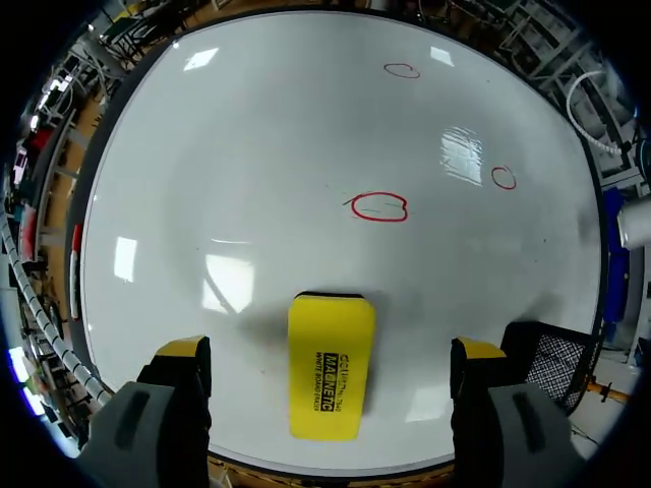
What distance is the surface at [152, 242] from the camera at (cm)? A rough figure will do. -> Looks like 14 centimetres.
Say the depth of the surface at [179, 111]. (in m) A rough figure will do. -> I'd say 0.15 metres.
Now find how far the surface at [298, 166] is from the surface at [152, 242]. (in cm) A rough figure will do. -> It's about 14 centimetres.
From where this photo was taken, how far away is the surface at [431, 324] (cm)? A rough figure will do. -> Estimated at 14 centimetres.
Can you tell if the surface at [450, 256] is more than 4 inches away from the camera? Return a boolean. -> true
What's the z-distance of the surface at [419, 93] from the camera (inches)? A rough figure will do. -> Close to 6 inches.
